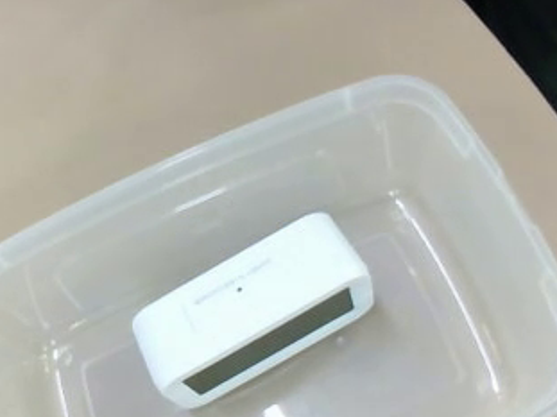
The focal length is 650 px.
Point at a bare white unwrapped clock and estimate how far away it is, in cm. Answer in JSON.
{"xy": [251, 308], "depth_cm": 35.2}
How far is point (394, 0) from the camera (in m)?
0.498
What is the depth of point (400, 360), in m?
0.397
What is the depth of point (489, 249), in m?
0.352
